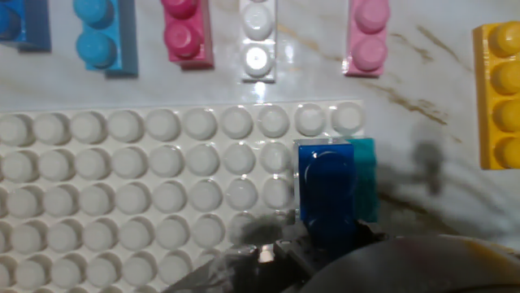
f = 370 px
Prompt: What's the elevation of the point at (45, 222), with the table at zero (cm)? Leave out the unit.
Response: 2.3

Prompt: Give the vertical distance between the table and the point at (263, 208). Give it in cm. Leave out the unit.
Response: 2.4

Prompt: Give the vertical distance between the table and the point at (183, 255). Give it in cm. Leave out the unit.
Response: 2.5

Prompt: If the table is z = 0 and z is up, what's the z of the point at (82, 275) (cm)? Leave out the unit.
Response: 2.8

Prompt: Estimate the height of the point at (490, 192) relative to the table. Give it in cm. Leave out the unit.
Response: 0.0

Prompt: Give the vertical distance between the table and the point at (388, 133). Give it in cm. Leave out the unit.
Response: 0.0

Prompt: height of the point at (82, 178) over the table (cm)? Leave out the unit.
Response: 3.2

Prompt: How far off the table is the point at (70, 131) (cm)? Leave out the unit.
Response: 3.1

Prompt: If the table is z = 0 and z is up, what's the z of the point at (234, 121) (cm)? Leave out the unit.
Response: 4.0

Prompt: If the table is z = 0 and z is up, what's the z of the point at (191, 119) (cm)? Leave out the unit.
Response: 3.8

